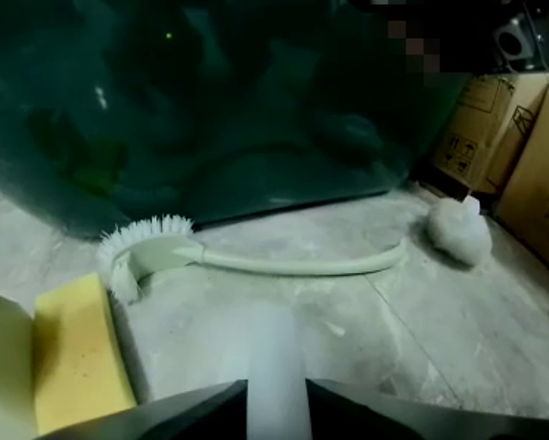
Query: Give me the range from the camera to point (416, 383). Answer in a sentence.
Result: I'd say 14 cm.
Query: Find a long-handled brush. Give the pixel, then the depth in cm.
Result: (288, 265), 23 cm
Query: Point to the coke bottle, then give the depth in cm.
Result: I can't spot any coke bottle.
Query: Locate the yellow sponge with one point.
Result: (81, 356)
